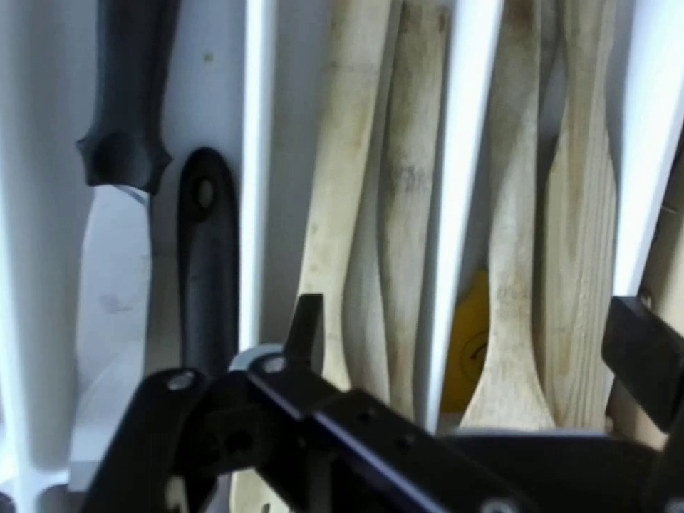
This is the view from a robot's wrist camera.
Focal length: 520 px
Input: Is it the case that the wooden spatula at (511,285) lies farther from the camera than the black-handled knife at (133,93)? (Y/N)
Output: Y
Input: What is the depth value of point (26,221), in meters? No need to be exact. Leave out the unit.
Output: 0.22
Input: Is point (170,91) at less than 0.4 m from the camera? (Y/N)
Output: Y
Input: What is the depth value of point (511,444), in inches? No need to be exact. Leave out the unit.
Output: 4
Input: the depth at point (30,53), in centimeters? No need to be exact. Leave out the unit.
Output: 21
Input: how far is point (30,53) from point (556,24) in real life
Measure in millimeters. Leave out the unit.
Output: 223
